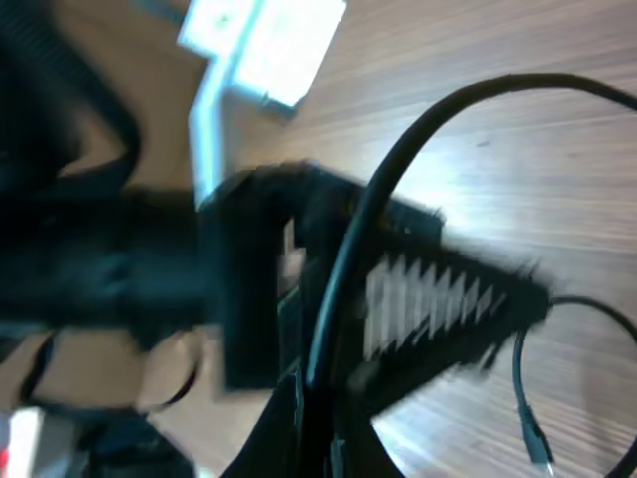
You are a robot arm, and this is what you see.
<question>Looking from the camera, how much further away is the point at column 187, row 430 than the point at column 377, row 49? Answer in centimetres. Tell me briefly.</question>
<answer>Something like 17.7 cm.</answer>
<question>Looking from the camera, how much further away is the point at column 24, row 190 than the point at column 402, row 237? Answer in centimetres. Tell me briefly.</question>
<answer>Something like 2.9 cm.</answer>
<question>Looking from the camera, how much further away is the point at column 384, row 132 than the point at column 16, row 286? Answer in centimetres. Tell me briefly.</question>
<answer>Something like 37.0 cm.</answer>
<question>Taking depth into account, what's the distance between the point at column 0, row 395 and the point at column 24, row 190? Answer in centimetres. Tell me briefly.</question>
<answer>About 73.0 cm apart.</answer>
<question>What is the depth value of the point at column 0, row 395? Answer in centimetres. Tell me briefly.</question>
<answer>About 68.3 cm.</answer>
